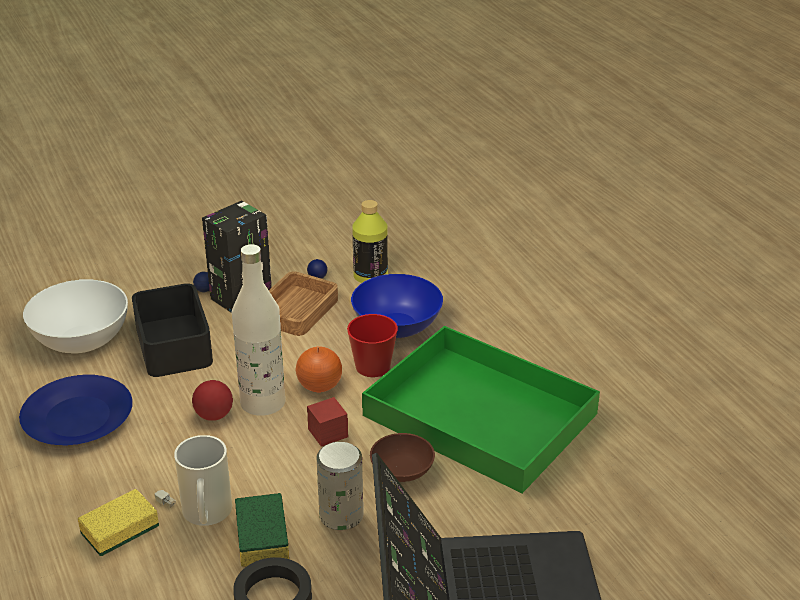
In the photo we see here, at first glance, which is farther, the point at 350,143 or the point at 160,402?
the point at 350,143

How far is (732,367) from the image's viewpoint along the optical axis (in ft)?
6.862

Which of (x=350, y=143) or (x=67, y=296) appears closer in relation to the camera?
(x=67, y=296)

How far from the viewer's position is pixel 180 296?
2.189m

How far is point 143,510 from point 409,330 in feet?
1.934

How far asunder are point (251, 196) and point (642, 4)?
156.6 centimetres

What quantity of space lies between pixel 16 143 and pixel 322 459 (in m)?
1.470

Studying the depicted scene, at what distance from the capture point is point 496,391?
79.94 inches

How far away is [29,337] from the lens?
216.2 centimetres

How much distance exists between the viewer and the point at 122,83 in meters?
3.081

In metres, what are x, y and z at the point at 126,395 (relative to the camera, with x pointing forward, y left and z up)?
(1.996, 0.458, -0.160)

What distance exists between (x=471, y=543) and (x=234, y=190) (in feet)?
3.821

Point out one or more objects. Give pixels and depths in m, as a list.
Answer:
- ball [212,400]: 1.929 m
- cup [372,343]: 2.010 m

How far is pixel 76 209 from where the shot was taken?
2545mm

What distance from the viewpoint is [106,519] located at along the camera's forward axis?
173.8 cm

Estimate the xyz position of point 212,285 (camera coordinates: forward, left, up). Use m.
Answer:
(2.236, 0.352, 0.027)

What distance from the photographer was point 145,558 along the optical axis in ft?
5.635

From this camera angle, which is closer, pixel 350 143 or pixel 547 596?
pixel 547 596
